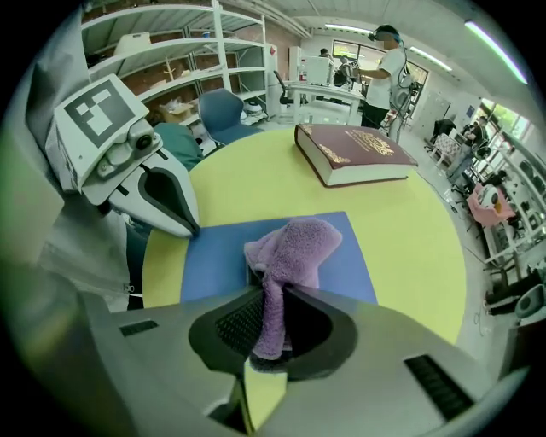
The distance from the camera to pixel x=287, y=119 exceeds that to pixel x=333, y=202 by 217.1 centimeters.
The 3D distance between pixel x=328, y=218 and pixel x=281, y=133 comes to 26.2 centimeters.
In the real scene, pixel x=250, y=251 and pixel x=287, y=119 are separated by 315.1 centimeters, point to point.
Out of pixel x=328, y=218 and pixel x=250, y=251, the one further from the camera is pixel x=328, y=218.
